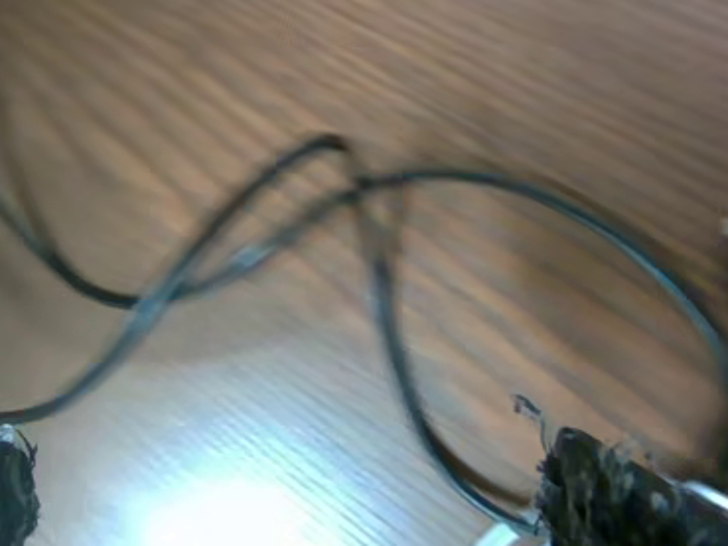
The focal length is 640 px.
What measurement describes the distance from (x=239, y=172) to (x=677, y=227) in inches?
6.26

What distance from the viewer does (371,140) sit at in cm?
25.1

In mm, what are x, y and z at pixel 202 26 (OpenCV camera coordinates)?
(-71, -108, 273)

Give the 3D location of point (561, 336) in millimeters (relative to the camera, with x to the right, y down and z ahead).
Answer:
(65, 21, 228)

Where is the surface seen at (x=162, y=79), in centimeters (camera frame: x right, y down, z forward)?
(-8.9, -8.6, 27.4)

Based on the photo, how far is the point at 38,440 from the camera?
26.2cm

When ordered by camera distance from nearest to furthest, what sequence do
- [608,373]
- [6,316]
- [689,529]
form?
[689,529] → [608,373] → [6,316]

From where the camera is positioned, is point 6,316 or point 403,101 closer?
point 403,101

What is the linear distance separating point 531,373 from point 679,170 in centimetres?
8.3

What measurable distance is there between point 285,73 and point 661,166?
5.63 inches

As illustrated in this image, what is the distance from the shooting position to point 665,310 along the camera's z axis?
8.78 inches

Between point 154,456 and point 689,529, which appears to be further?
point 154,456

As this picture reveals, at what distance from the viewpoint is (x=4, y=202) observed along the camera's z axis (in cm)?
28.3

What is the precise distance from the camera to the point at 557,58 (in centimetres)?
24.1

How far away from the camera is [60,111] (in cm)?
28.3

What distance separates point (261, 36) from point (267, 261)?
9.7 cm

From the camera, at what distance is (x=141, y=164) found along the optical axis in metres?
0.27

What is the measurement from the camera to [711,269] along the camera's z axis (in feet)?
0.73

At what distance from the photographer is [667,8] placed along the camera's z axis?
0.24 m

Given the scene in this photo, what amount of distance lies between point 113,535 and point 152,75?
0.649ft

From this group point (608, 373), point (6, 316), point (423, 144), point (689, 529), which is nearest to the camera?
point (689, 529)

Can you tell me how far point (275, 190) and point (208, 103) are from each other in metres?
0.05
